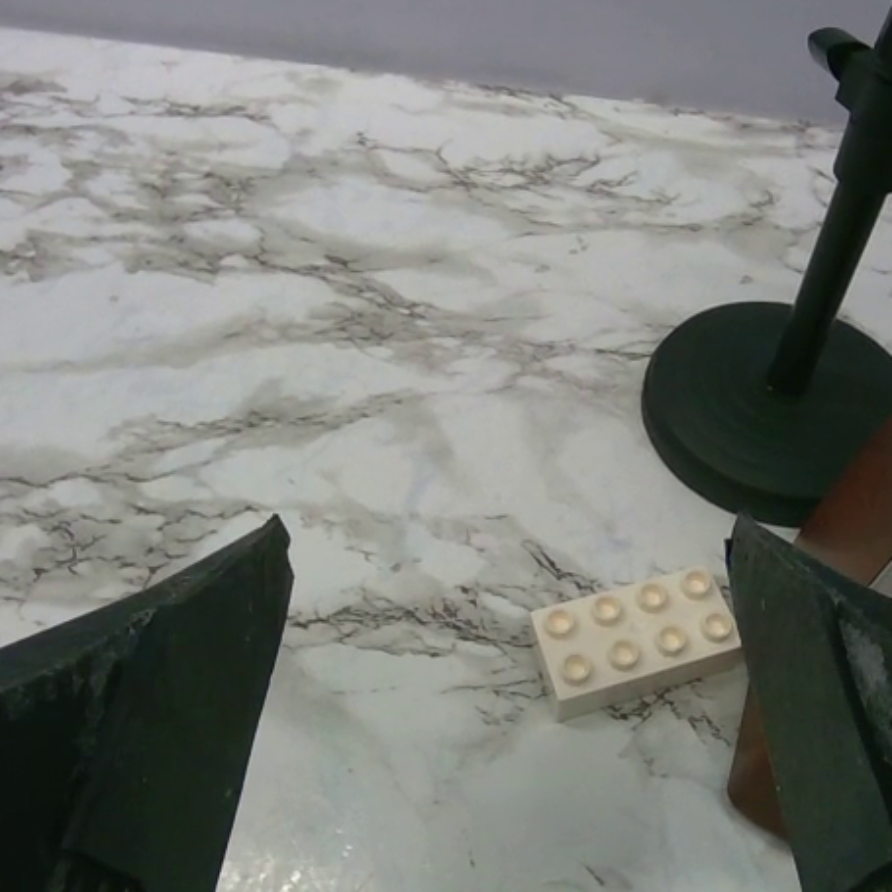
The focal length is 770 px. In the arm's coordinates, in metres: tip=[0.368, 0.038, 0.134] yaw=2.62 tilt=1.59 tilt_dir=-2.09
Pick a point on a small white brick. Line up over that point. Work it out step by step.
Small white brick: pixel (618, 645)
Where the gripper would land: (511, 761)
Gap right in the picture ≈ 0.033 m
Gap up in the picture ≈ 0.028 m
Picture right, in the arm's axes = (cos(yaw), sin(yaw)) = (cos(2.62), sin(2.62)) = (-0.867, 0.498)
Picture up, in the arm's axes = (-sin(yaw), cos(yaw)) = (-0.498, -0.867)
Move = gap right × picture right + gap up × picture up = 0.033 × (-0.867, 0.498) + 0.028 × (-0.498, -0.867) = (-0.043, -0.008) m
Target = tip + move = (0.368, 0.038) + (-0.043, -0.008) = (0.325, 0.030) m
Distance to move = √((-0.043)² + (-0.008)²) = 0.044 m
Lined up before moving (within 0.02 m)? 0.044 ≥ 0.02, so no
